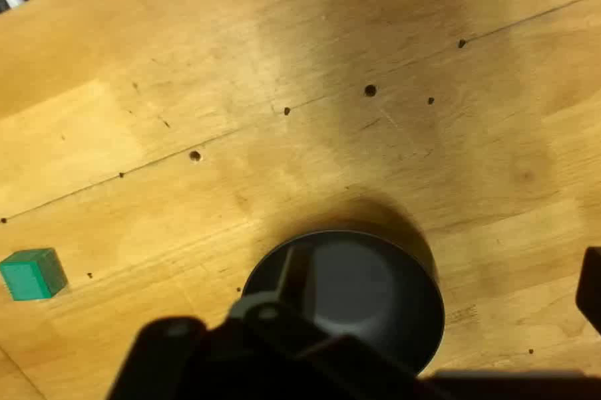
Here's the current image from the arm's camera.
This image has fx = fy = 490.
<question>Give your best guess for how wide the small green block at (30, 268) is. Answer in inches. Tell me briefly.</question>
<answer>2.0 in wide.</answer>
<question>What's the z-distance of the small green block at (30, 268) from the camera? Answer in inches. Tell me briefly.</question>
<answer>Estimated at 17.5 in.</answer>
